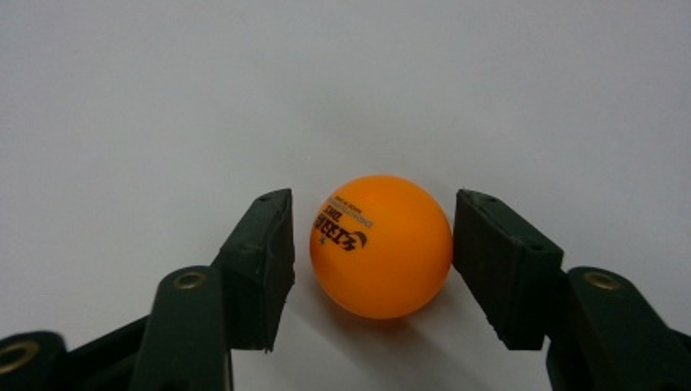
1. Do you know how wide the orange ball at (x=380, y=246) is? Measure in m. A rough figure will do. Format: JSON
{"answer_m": 0.03}
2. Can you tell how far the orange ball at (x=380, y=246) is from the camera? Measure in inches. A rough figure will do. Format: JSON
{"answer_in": 3}
